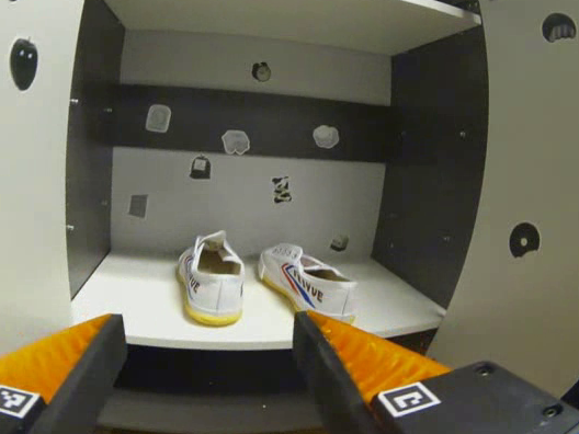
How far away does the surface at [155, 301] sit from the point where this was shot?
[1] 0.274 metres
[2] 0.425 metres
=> [2]
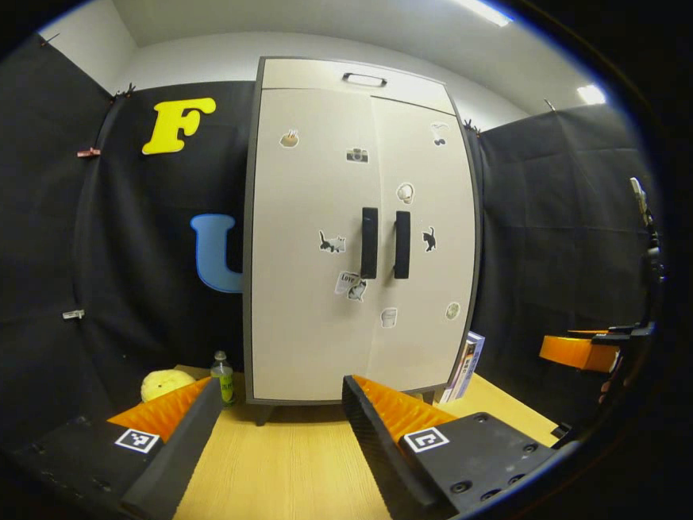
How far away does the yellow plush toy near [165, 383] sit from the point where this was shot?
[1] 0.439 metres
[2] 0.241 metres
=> [1]
